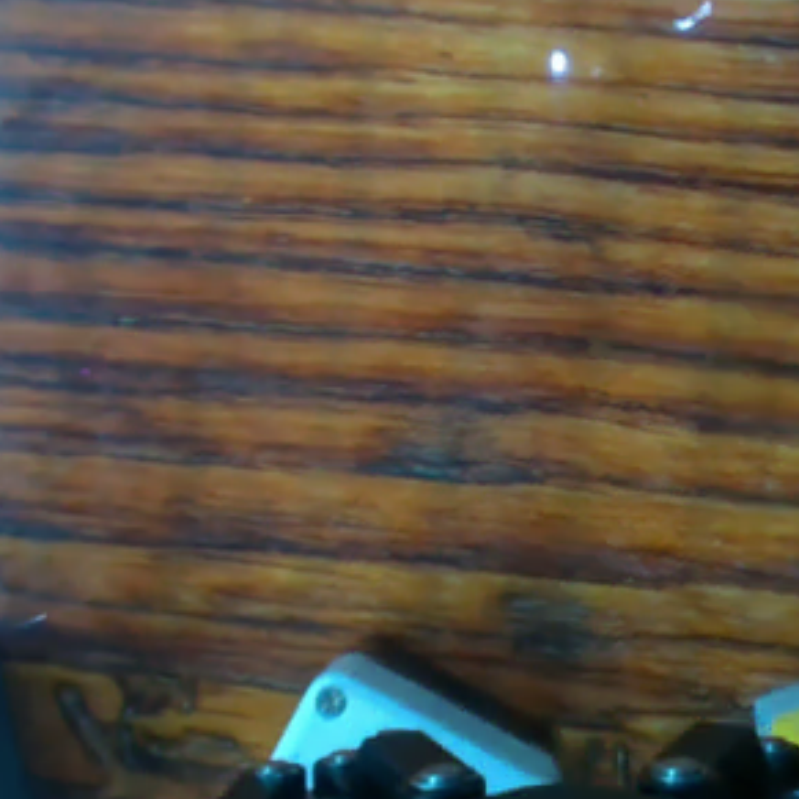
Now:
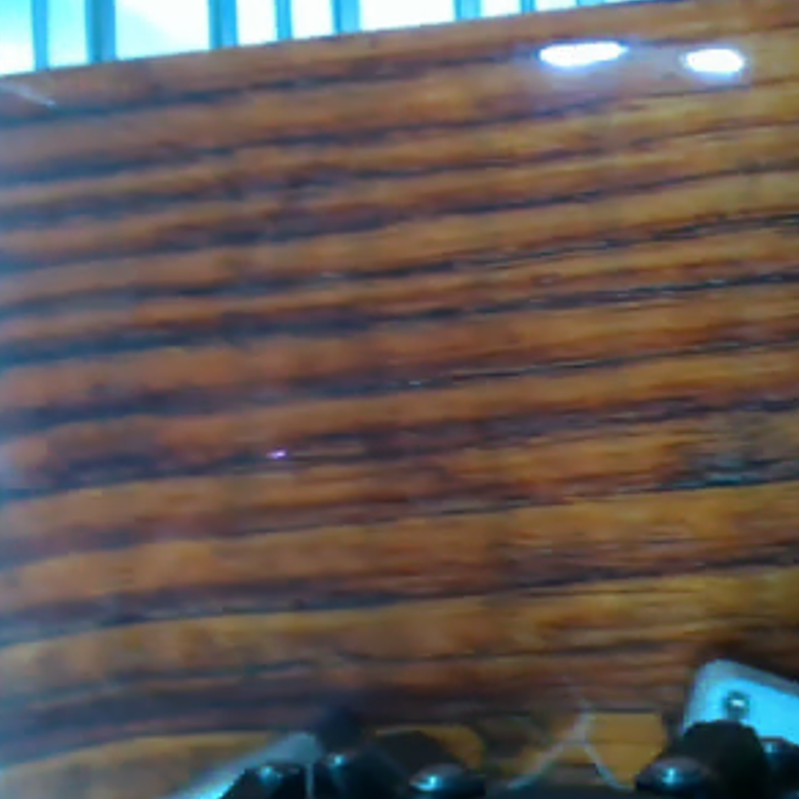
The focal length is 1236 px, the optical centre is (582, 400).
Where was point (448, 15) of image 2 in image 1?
out of view
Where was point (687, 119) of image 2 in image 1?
[455, 101]
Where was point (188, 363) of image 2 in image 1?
out of view
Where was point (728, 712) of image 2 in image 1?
[328, 708]
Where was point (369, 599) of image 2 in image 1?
[37, 531]
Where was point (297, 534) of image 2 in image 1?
out of view
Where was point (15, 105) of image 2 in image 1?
out of view
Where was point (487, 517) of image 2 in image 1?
[174, 468]
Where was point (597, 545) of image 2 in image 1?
[281, 515]
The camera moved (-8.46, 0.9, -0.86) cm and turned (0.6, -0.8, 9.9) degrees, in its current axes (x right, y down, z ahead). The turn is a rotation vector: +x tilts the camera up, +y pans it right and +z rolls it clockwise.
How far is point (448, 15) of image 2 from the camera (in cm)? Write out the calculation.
In image 1: out of view, so can't triangulate
Depth ≈ 40.5 cm
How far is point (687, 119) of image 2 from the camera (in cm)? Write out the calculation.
In image 1: (455, 101)
Lens distortion: small
With the camera's turn undone = (455, 101) rotated by (-0.6, 0.8, -9.9) degrees = (424, 140)
Disparity in x = 424 - 687 = -263 px
Pixels from centre = 424 - 582 = -158 px
Depth = (focal length · move right - pixels from centre · move ahead) / disparity = (1236 · (-8.46) - (-158) · (-0.86)) / (-263) = (-10456.56 - 135.88) / (-263) = -10592.44 / (-263) = 40.3 cm
